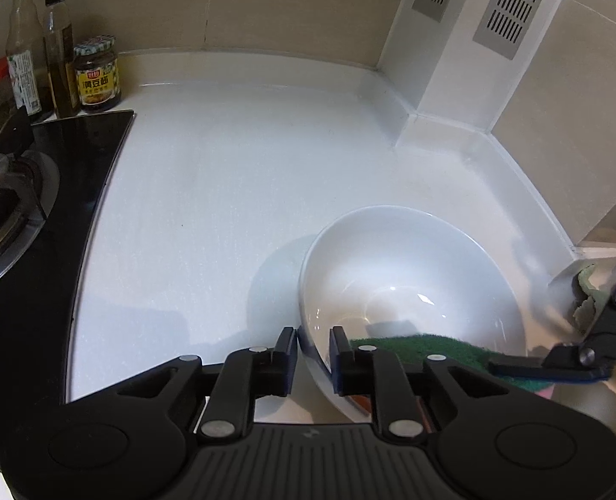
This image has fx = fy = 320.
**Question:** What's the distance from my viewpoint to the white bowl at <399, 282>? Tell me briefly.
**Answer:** It's roughly 0.227 m from the lens.

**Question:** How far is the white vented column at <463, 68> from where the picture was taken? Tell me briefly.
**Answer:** Approximately 0.332 m.

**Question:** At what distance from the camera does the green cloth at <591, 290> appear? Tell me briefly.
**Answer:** 0.290 m.

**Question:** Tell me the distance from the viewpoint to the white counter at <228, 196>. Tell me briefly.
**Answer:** Close to 0.287 m.

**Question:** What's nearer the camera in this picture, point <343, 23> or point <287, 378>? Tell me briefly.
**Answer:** The closer one is point <287, 378>.

